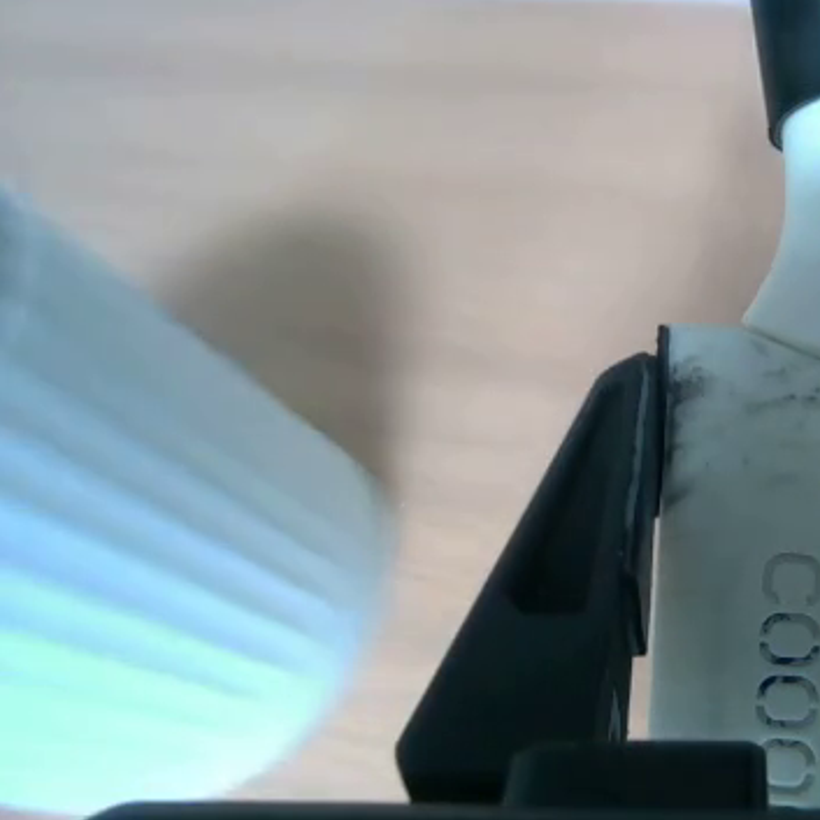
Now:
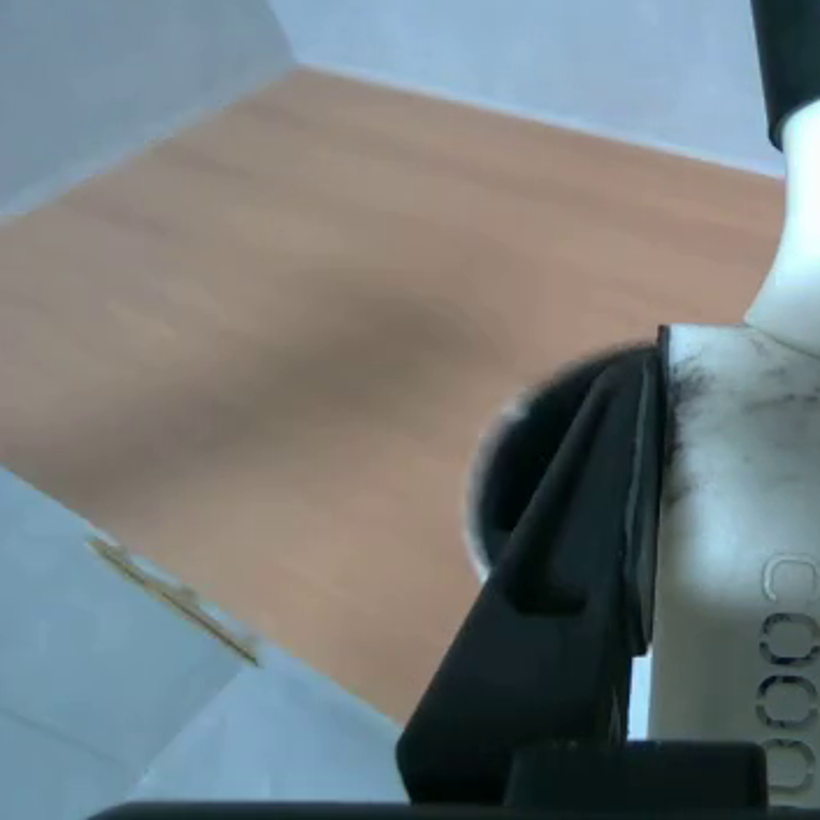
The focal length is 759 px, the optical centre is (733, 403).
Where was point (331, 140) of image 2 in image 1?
out of view
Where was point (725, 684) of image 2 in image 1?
moved
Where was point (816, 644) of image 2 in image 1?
moved
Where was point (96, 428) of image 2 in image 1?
out of view
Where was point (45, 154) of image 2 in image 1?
out of view
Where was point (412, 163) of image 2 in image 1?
out of view
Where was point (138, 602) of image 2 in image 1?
out of view
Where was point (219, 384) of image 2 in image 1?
out of view
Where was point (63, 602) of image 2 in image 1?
out of view
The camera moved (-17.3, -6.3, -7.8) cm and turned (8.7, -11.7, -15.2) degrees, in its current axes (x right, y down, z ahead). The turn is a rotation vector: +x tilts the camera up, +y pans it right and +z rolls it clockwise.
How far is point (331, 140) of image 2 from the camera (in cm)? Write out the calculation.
Same point in image 1: out of view, so can't triangulate
Depth ≈ 94.5 cm
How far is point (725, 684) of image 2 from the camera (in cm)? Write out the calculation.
Same point in image 1: it moved, so can't triangulate
Depth ≈ 10.7 cm
